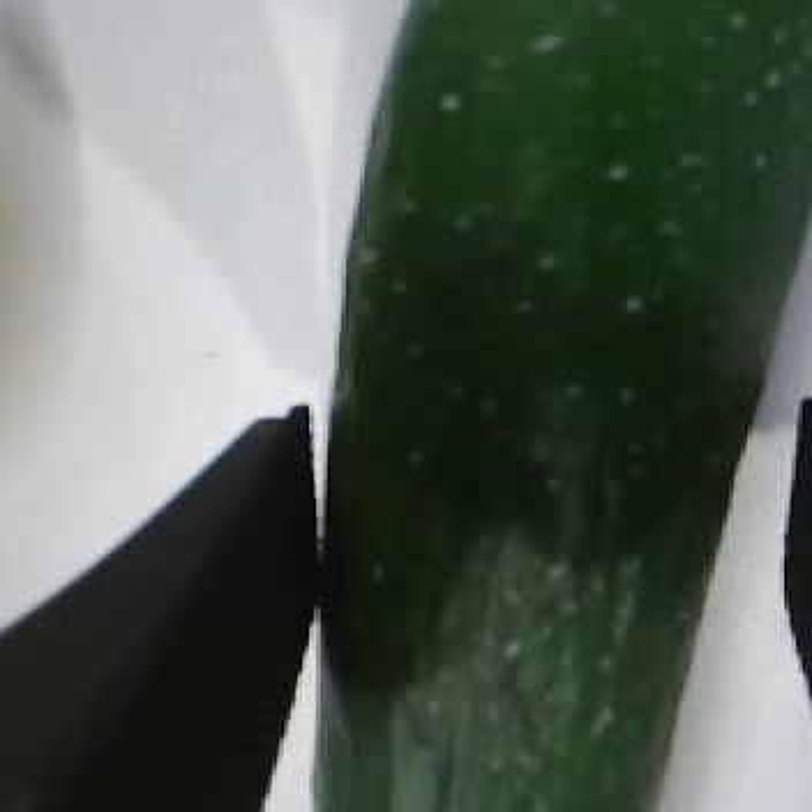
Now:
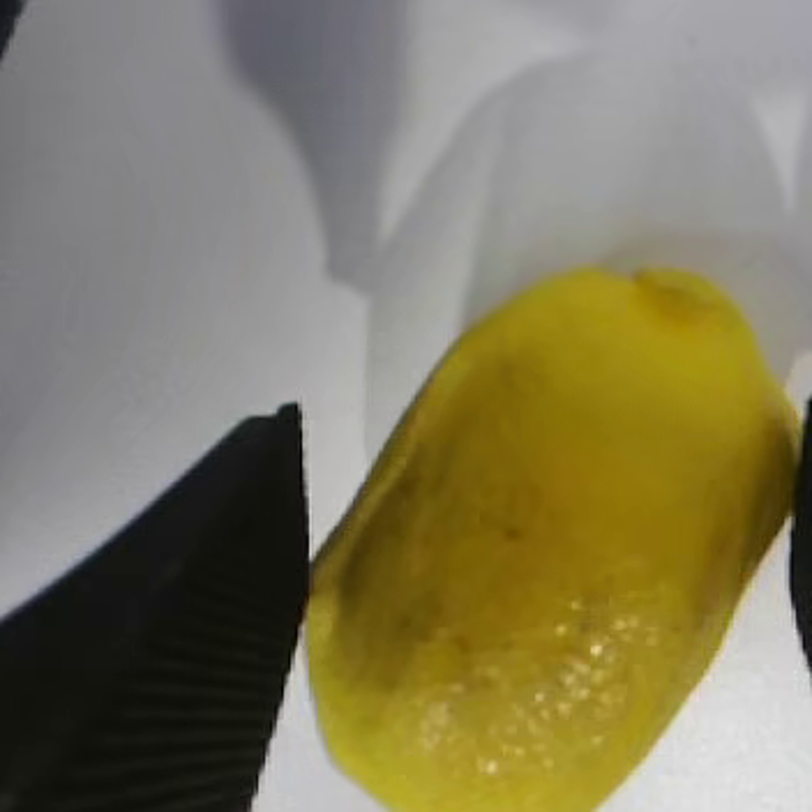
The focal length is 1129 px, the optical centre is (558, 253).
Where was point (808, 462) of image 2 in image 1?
on the gripper
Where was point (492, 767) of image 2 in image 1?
out of view
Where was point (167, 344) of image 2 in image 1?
out of view
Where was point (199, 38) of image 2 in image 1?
out of view
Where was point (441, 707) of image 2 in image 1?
out of view
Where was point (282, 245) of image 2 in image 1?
out of view
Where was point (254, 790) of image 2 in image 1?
on the gripper
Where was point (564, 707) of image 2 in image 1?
out of view
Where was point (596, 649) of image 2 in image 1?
out of view
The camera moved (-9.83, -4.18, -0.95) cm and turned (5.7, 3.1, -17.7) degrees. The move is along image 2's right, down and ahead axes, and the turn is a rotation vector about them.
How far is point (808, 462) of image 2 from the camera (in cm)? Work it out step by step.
Match in image 1: it moves with the camera, so can't triangulate
Depth ~ 11.6 cm
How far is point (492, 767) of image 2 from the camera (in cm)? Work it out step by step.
Match in image 1: out of view, so can't triangulate
Depth ~ 11.4 cm
